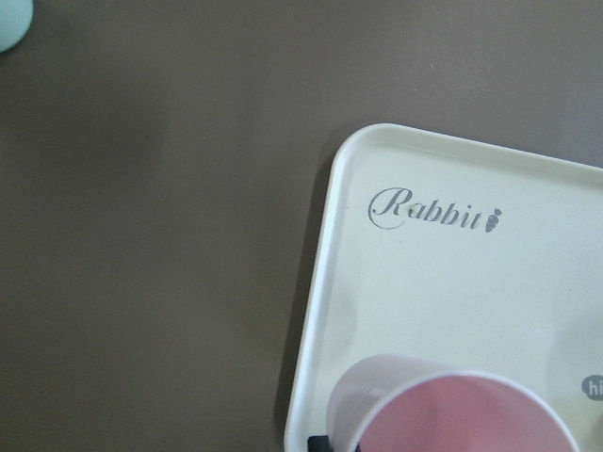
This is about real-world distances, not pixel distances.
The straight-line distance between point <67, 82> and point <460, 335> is 0.282 metres.
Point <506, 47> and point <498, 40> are 0.007 metres apart.
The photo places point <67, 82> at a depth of 0.255 metres.
